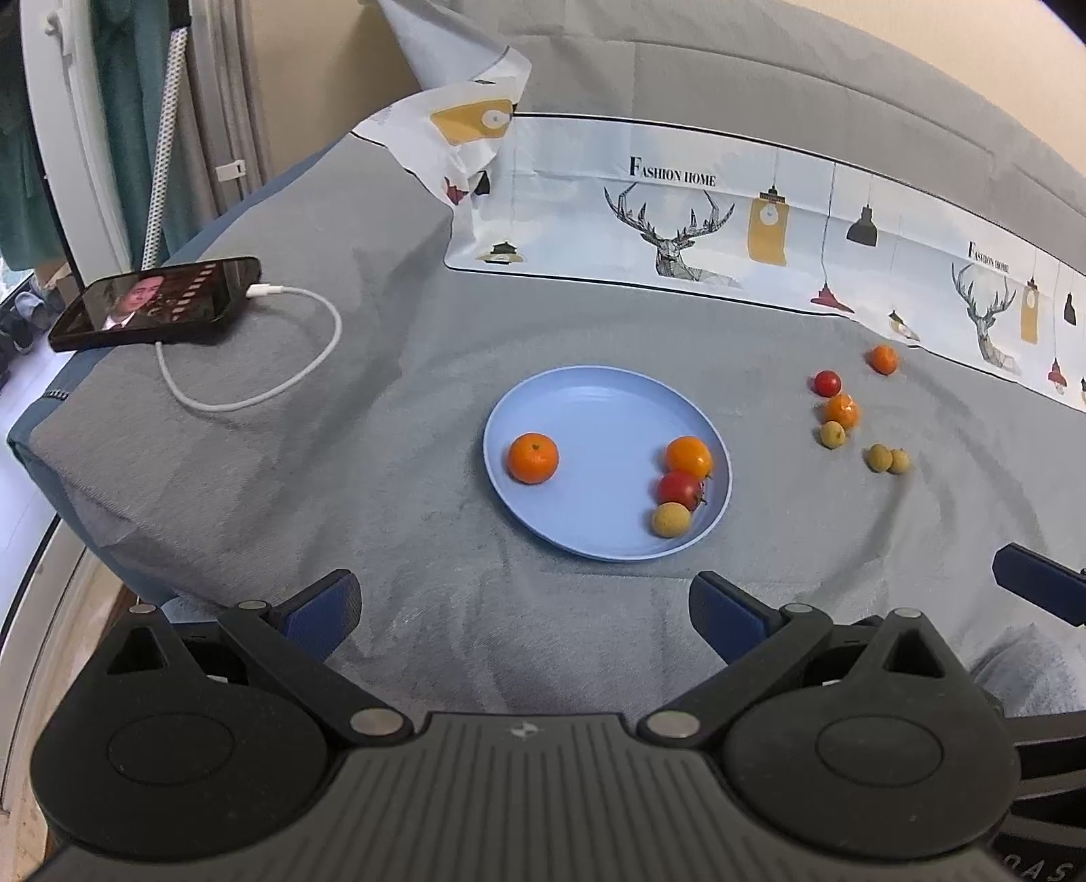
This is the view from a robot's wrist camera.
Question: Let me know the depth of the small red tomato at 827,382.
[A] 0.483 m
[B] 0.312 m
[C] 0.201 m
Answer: A

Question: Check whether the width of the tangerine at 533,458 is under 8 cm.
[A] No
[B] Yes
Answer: B

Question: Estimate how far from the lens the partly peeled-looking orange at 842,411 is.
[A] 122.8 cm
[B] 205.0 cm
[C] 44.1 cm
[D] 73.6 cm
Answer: C

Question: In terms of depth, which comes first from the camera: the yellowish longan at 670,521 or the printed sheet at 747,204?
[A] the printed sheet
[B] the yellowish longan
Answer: B

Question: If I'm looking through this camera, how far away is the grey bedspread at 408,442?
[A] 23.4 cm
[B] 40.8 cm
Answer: B

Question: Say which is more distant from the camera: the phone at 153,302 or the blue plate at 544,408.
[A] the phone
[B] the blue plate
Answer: B

